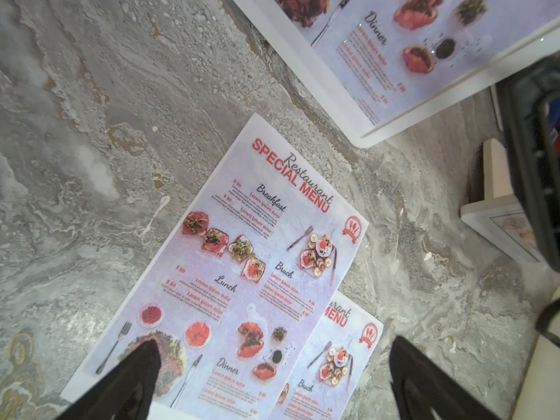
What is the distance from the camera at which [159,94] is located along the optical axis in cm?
14.9

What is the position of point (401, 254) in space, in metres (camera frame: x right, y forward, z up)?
(0.123, 0.241, -0.042)

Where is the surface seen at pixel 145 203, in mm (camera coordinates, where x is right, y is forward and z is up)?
(-85, 146, 4)

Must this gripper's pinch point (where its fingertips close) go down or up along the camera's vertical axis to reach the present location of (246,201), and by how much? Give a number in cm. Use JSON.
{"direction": "up", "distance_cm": 5.8}

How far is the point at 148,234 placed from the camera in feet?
0.483

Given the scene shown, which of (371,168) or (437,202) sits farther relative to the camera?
(437,202)

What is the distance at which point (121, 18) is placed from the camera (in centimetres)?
14.0

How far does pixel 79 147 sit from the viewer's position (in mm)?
132

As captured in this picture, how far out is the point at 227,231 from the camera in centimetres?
16.7

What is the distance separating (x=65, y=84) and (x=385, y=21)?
0.185 metres

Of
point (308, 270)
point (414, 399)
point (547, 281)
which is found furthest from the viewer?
point (547, 281)

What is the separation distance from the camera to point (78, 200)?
0.132 meters

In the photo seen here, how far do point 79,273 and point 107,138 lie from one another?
76 millimetres

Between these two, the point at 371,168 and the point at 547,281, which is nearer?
the point at 371,168

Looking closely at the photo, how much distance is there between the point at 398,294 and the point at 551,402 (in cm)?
33.5

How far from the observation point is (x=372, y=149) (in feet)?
0.734

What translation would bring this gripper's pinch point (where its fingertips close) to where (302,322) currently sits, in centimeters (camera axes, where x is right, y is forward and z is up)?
(2.1, 10.0, -3.5)

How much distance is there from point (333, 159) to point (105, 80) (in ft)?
0.550

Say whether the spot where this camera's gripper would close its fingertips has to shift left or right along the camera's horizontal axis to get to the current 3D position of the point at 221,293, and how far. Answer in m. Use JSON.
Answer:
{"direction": "left", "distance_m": 0.040}

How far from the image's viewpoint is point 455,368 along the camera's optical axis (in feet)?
0.926

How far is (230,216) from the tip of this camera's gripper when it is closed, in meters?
0.094

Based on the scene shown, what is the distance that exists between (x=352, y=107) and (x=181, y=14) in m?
0.133

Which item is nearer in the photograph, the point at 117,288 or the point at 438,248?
the point at 117,288

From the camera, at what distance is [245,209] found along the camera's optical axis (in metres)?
0.173

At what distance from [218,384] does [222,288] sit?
0.065 meters

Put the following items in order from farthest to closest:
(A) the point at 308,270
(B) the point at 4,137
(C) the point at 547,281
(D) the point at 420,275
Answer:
1. (C) the point at 547,281
2. (D) the point at 420,275
3. (A) the point at 308,270
4. (B) the point at 4,137

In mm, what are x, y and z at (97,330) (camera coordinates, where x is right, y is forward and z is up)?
(-110, 137, -68)
